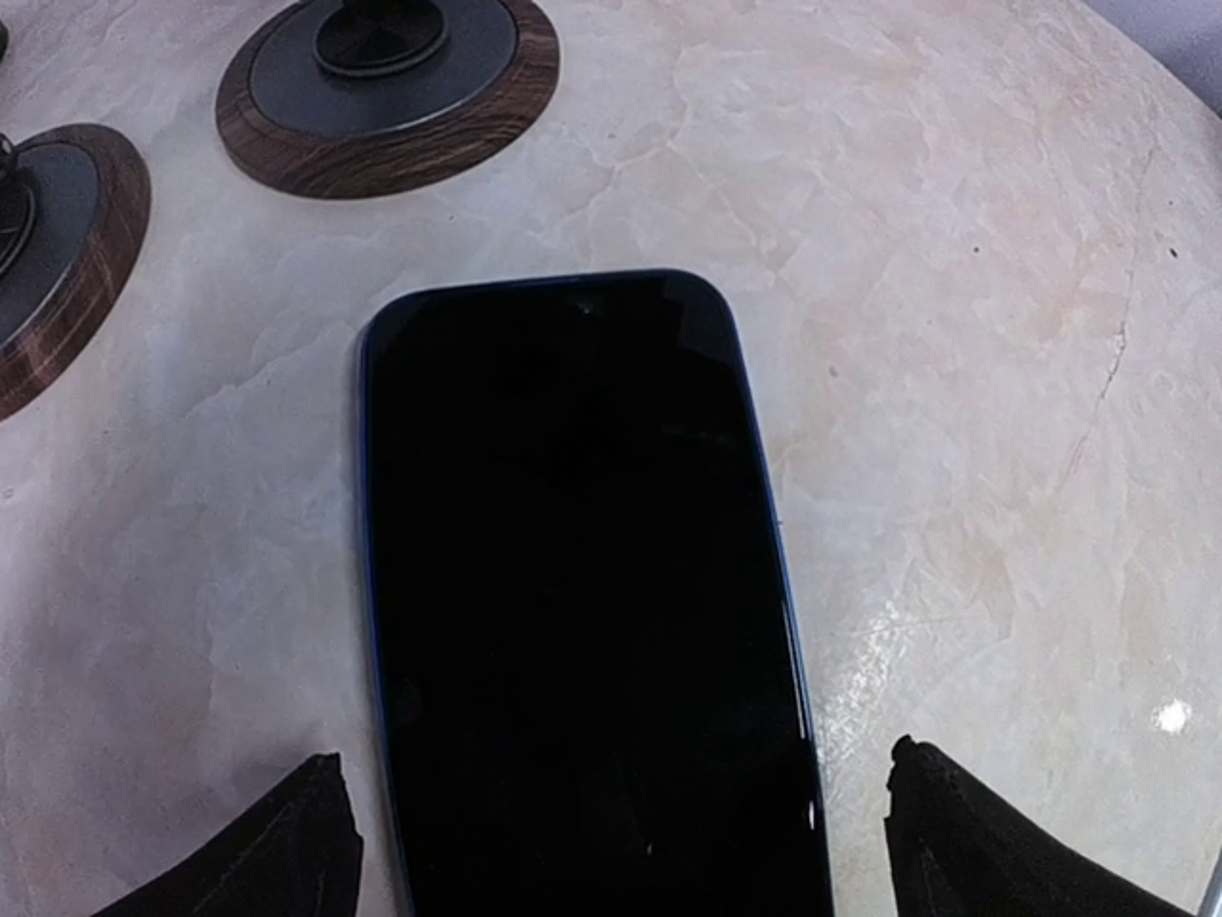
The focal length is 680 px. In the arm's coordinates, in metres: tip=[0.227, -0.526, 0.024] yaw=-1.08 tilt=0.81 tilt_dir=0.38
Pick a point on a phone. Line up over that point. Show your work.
Phone: pixel (592, 688)
Going straight down, the gripper lands at: (615, 786)
Gap right in the image ≈ -0.004 m
Gap up in the image ≈ 0.017 m
Image right, in the arm's axes = (cos(yaw), sin(yaw)) = (cos(-1.08), sin(-1.08)) = (0.471, -0.882)
Image up, in the arm's axes = (-sin(yaw), cos(yaw)) = (0.882, 0.471)
Move = gap right × image right + gap up × image up = -0.004 × (0.471, -0.882) + 0.017 × (0.882, 0.471) = (0.013, 0.012) m
Goal = tip + move = (0.227, -0.526) + (0.013, 0.012) = (0.240, -0.514) m
Length of the move = √(0.013² + 0.012²) = 0.018 m
Already lined up (within 0.02 m)? 0.018 < 0.02, so yes
